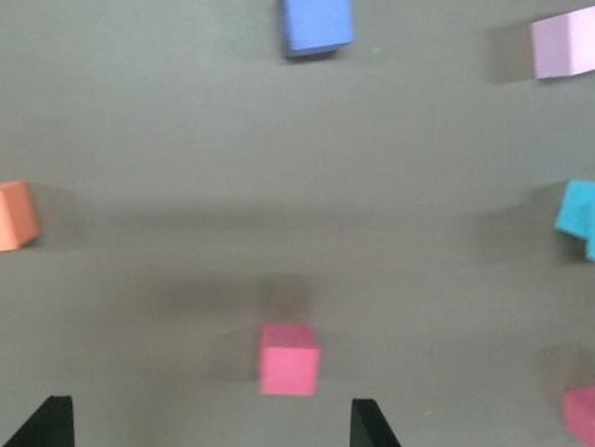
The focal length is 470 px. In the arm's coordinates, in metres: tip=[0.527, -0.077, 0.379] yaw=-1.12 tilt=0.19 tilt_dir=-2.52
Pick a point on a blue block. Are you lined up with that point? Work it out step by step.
Blue block: pixel (316, 5)
Where the gripper would land: (222, 192)
Gap right in the image ≈ 0.093 m
Gap up in the image ≈ 0.184 m
Image right, in the arm's axes = (cos(yaw), sin(yaw)) = (cos(-1.12), sin(-1.12)) = (0.436, -0.900)
Image up, in the arm's axes = (-sin(yaw), cos(yaw)) = (0.900, 0.436)
Move = gap right × image right + gap up × image up = 0.093 × (0.436, -0.900) + 0.184 × (0.900, 0.436) = (0.206, -0.003) m
New position = tip + move = (0.527, -0.077) + (0.206, -0.003) = (0.733, -0.080) m
Distance to move = √(0.206² + (-0.003)²) = 0.206 m
Lined up (within 0.02 m)? 0.206 ≥ 0.02, so no
